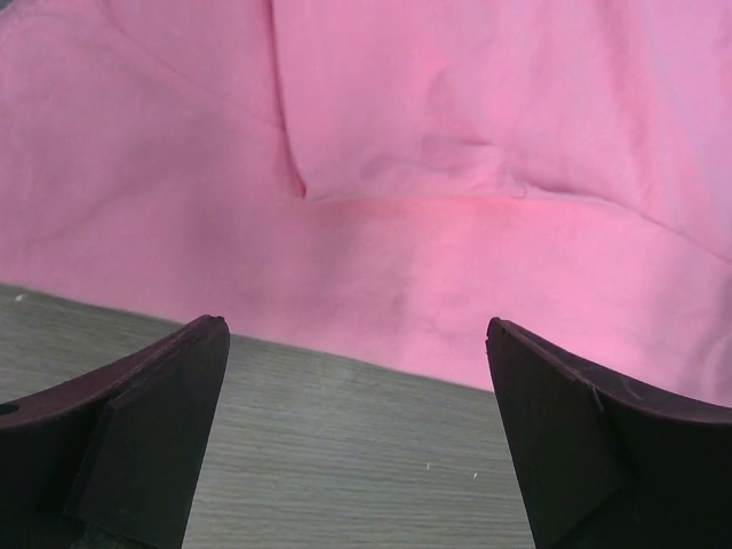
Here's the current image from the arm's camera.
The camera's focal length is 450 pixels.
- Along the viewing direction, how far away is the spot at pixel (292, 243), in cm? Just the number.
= 19.4
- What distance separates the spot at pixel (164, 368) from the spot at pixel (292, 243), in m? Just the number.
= 0.100
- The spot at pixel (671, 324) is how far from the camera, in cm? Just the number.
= 29.9
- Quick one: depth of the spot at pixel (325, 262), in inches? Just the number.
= 7.9
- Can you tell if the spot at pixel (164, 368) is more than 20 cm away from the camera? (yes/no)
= no
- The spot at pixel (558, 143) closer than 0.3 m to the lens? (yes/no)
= yes
